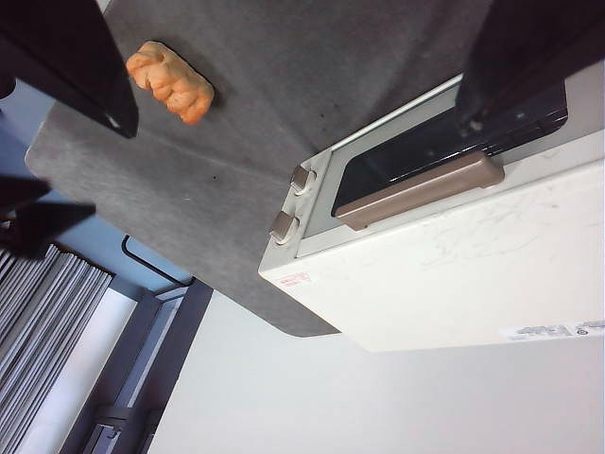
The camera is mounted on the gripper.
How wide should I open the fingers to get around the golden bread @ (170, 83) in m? Roughly 0.058 m.
